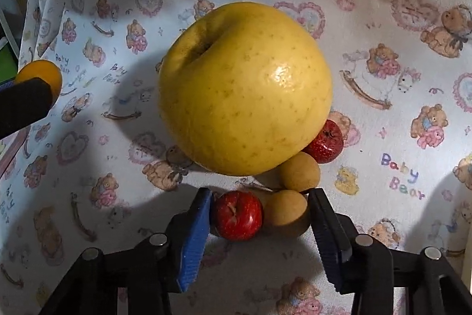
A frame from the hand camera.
More than 1 cm wide: is that true of the small red apple near (238, 211)?
yes
the depth at the bear-print cloth in cm? A rough figure will do. Just the number.
13
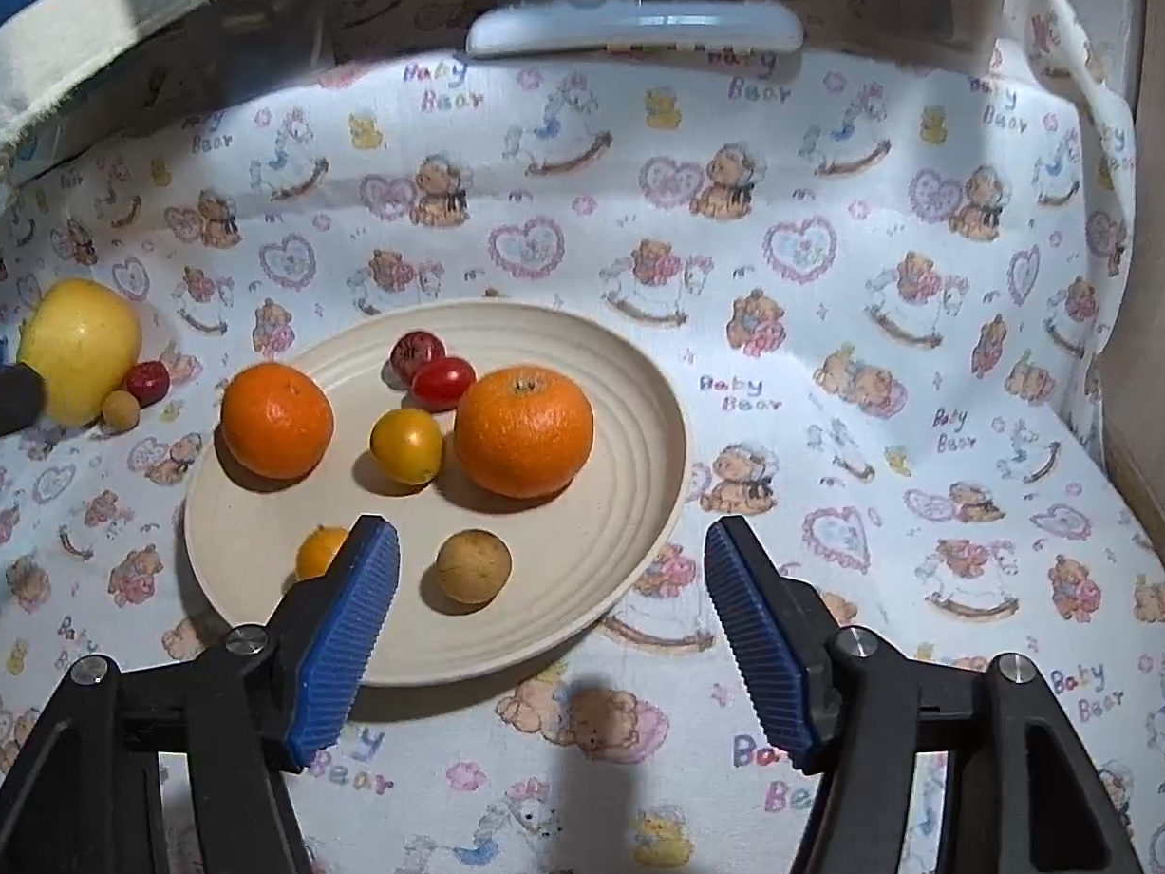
More than 3 cm wide: is that true of the small orange fruit near (523, 433)?
yes
the depth at the red cherry tomato near (439, 381) in cm? A rough figure will do. Just the number.
25
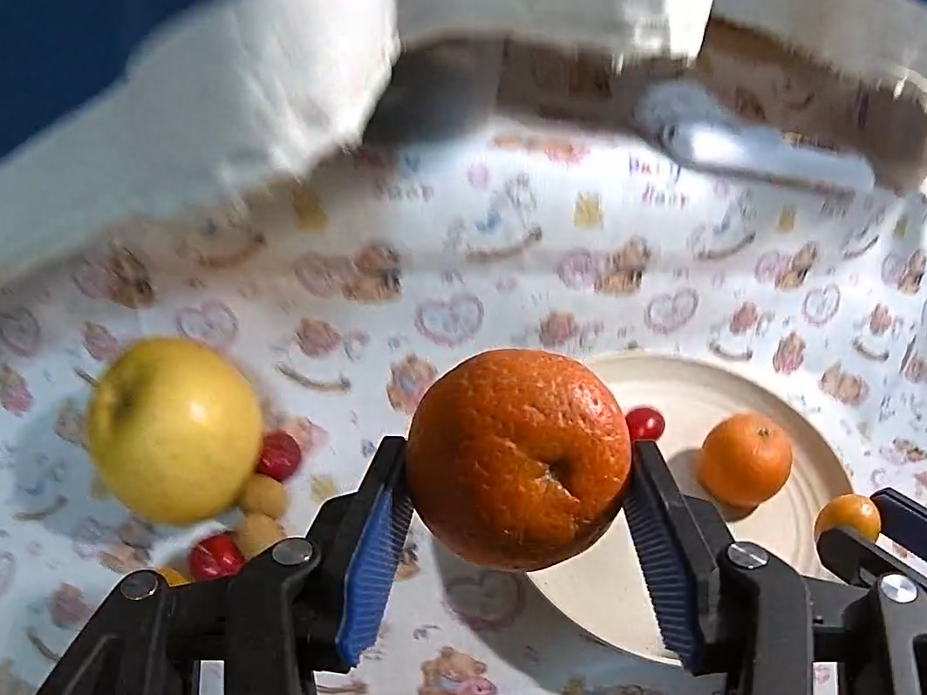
More than 3 cm wide: is that true of the dimpled orange near (518, 452)?
yes
the depth at the cream plate in cm? A rough figure will do. Just the number.
21
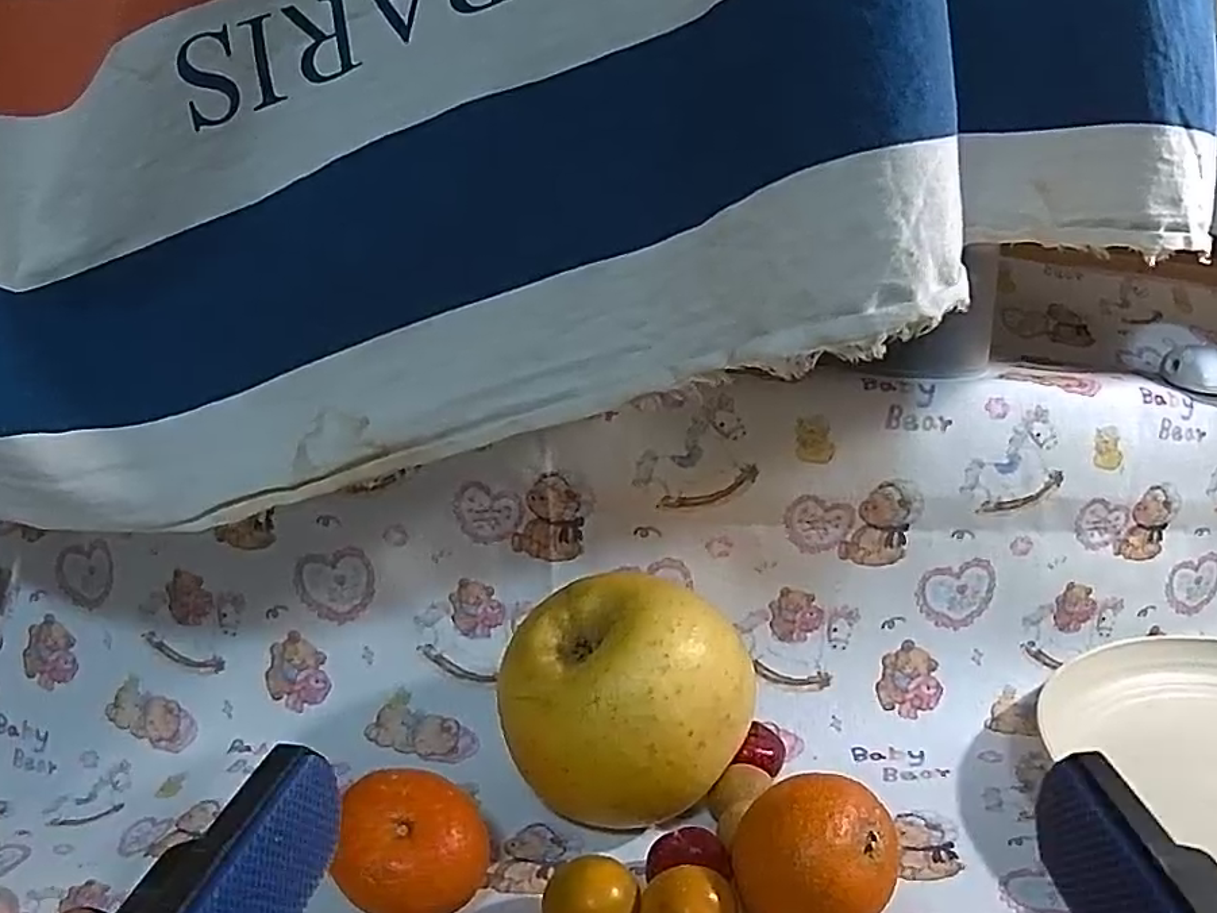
More than 10 cm wide: is that true of the large yellow apple?
no
the depth at the large yellow apple in cm? A rough figure will do. Just the number.
24
